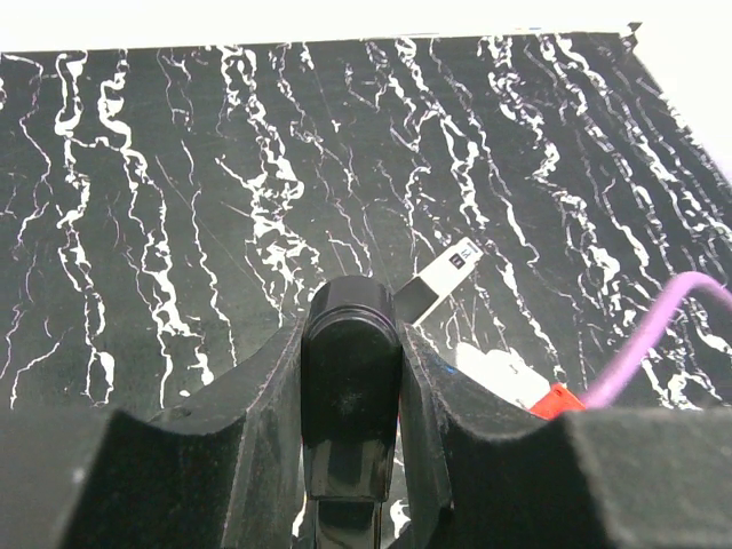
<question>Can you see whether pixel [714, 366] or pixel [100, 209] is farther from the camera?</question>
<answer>pixel [714, 366]</answer>
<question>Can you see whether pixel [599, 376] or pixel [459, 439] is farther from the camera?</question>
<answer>pixel [599, 376]</answer>
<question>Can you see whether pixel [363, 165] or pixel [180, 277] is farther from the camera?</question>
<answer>pixel [363, 165]</answer>
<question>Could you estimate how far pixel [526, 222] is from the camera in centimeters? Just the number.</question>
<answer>49</answer>
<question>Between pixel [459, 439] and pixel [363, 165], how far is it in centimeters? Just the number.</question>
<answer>44</answer>
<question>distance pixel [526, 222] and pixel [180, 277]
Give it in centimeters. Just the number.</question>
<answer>36</answer>
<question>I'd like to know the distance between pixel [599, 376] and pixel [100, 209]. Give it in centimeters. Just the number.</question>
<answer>49</answer>
